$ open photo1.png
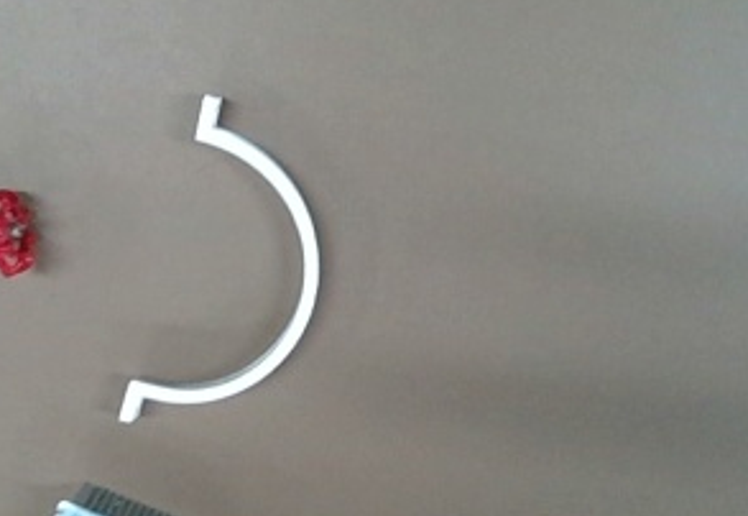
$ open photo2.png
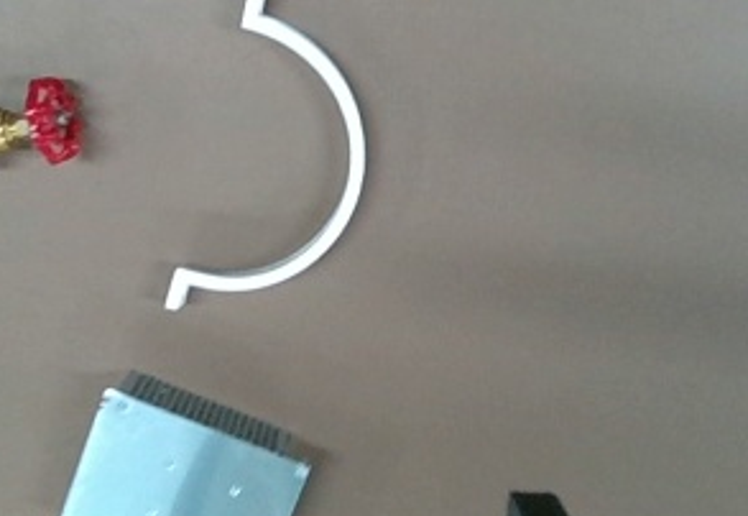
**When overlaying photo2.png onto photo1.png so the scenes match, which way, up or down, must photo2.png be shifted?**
down

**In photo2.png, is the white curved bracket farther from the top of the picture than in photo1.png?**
no

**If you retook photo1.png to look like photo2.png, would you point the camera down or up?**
down

